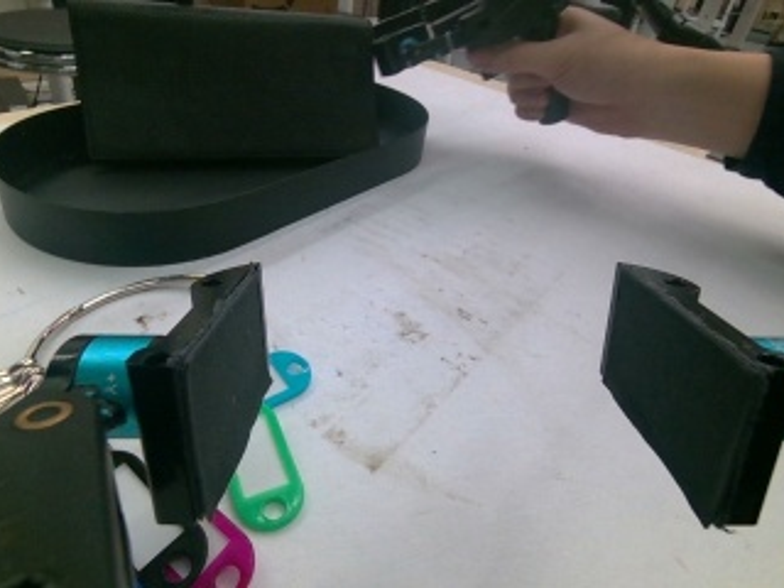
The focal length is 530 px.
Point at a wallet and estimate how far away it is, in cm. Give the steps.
Position in the image: (211, 84)
Edge pixels: (77, 80), (373, 80)
Size in pixels = 373 - 77 = 296 px
Real size ≈ 18.5 cm
Depth = focal length × real size / size in pixels = 530 × 18.5 / 296 = 33.1 cm
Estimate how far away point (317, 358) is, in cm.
22.3
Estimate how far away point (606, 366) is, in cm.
11.5
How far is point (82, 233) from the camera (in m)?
0.243
